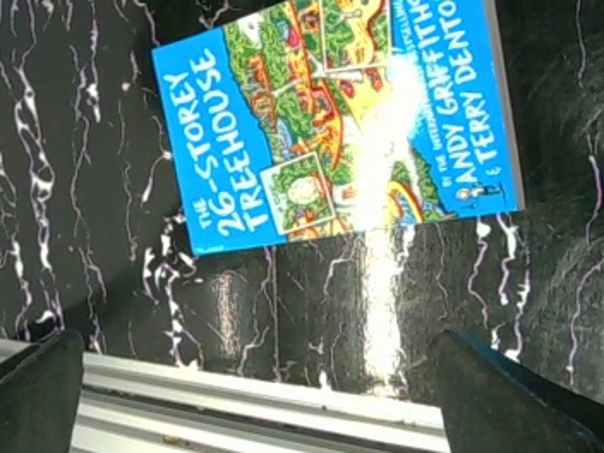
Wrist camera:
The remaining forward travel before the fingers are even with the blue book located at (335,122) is 20.5 cm.
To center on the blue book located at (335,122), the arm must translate right.
